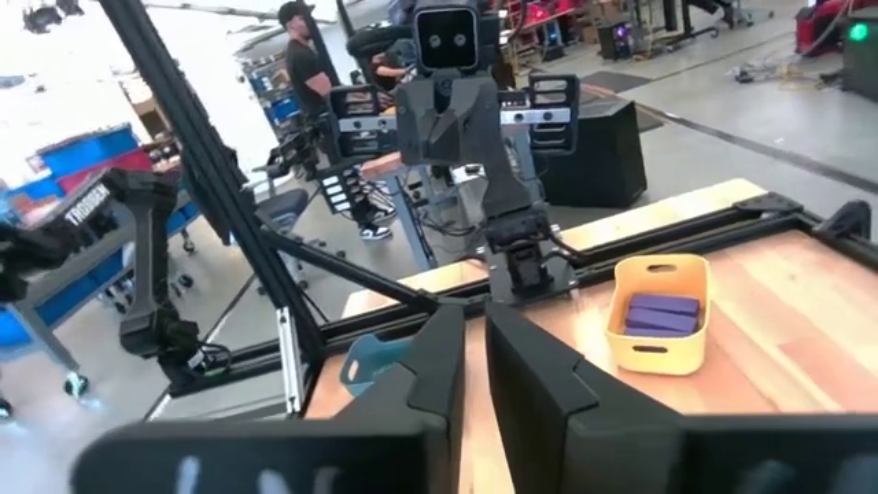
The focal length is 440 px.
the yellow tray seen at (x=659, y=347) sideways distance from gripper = 21.1cm to the right
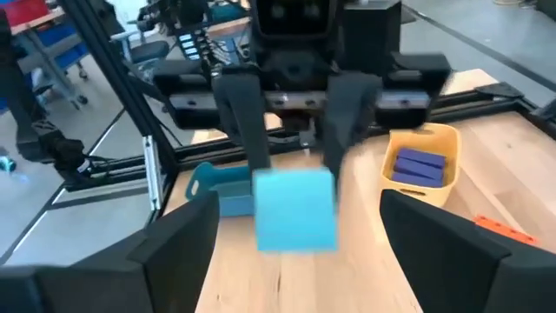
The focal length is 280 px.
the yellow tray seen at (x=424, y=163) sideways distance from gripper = 23.4cm to the right
